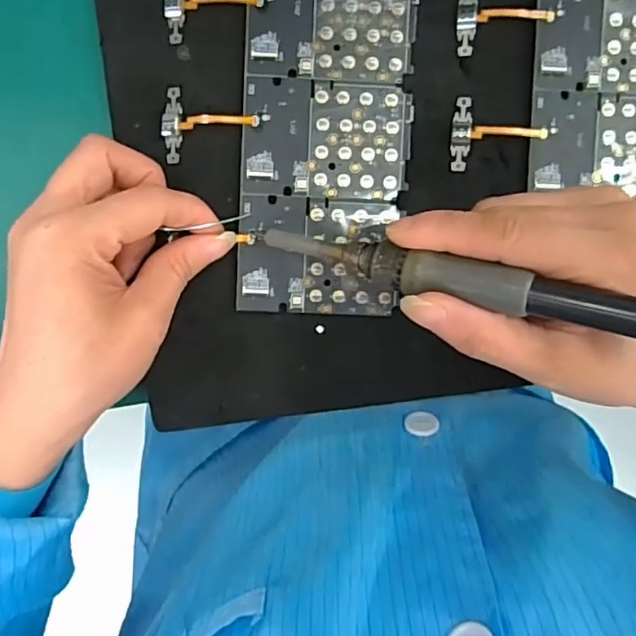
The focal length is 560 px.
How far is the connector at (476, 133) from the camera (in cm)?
27.0
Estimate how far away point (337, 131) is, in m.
0.265
